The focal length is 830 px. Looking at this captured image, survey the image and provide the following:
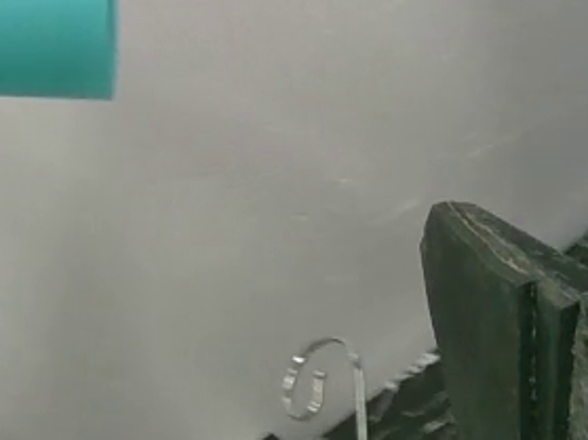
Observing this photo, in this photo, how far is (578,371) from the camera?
9.5 cm

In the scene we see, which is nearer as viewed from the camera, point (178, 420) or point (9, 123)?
point (9, 123)

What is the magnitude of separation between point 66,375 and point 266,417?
23.1cm

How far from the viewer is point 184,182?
2.709ft

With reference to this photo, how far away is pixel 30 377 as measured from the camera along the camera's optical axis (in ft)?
2.893

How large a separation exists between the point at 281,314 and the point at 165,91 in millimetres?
281

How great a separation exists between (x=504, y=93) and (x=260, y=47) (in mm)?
262

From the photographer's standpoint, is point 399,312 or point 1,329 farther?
point 399,312

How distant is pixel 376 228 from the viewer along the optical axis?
89.4 cm

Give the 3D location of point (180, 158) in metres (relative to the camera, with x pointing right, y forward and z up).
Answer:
(-0.113, 0.815, 0.061)

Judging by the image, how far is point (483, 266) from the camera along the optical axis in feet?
0.401

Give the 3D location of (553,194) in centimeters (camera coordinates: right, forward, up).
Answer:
(27.9, 92.5, 2.9)

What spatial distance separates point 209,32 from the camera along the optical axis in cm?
76.7

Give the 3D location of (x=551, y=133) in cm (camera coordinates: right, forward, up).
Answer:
(26.9, 89.3, 9.3)

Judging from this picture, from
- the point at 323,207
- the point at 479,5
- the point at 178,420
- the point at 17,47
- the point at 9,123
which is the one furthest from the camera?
the point at 178,420

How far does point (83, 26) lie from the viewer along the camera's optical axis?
264mm

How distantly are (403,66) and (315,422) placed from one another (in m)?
0.409

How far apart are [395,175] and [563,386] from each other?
2.562 ft

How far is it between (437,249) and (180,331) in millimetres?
774

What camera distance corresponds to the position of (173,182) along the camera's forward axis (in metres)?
0.823

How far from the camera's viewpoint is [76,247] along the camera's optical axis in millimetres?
831

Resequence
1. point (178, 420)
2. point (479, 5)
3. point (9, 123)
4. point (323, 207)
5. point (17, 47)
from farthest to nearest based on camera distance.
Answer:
point (178, 420)
point (323, 207)
point (479, 5)
point (9, 123)
point (17, 47)
